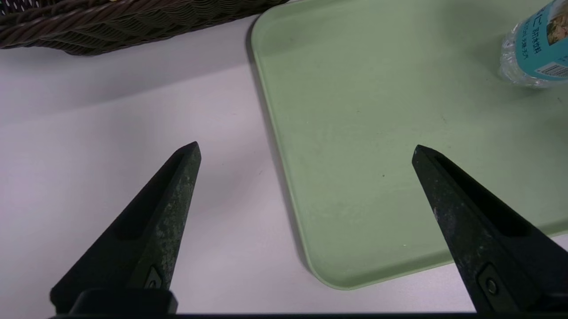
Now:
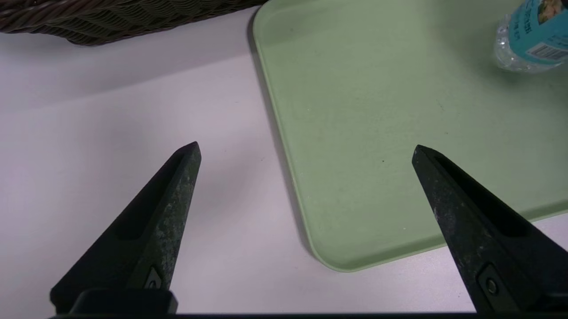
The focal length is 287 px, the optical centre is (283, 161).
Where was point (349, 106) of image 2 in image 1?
[349, 118]
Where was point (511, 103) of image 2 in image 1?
[517, 117]
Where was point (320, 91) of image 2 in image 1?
[319, 103]
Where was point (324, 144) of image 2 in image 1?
[323, 157]
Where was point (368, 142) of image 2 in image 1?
[369, 156]
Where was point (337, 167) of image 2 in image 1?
[336, 181]
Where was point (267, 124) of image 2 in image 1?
[265, 136]
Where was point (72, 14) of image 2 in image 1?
[65, 30]
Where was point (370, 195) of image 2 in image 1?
[370, 210]
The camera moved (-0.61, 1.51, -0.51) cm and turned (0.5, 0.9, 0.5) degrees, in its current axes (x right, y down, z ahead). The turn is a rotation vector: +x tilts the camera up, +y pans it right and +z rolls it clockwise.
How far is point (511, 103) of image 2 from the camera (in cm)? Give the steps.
Match in image 1: (517, 117)
Lens distortion: small
Corrected for the turn = (517, 117) rotated by (-0.5, -0.9, -0.5) degrees = (509, 118)
Parallax in y = 118 - 103 = 15 px
Pixels from centre = 118 - 161 = -43 px
Depth = (focal length · move down - pixels from centre · move ahead) / parallax = (287 · 1.51 - (-43) · (-0.51)) / 15 = (433.37 - 21.93) / 15 = 411.44 / 15 = 27.4 cm
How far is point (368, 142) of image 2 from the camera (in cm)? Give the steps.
Match in image 1: (369, 156)
Lens distortion: small
Corrected for the turn = (369, 156) rotated by (-0.5, -0.9, -0.5) degrees = (364, 158)
Parallax in y = 158 - 142 = 16 px
Pixels from centre = 158 - 161 = -3 px
Depth = (focal length · move down - pixels from centre · move ahead) / parallax = (287 · 1.51 - (-3) · (-0.51)) / 16 = (433.37 - 1.53) / 16 = 431.84 / 16 = 27.0 cm
